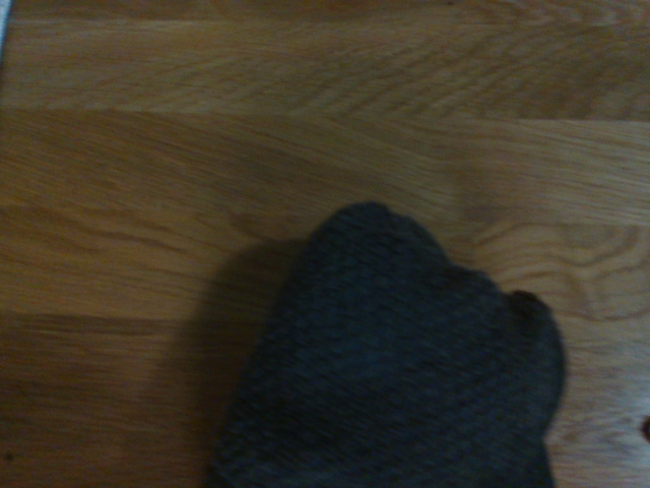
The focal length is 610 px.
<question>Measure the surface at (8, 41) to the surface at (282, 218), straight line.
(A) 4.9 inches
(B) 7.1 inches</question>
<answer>(B)</answer>
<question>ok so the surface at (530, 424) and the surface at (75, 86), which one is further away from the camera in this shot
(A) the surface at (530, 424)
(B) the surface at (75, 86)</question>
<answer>(B)</answer>
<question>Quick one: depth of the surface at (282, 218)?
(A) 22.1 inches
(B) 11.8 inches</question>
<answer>(B)</answer>
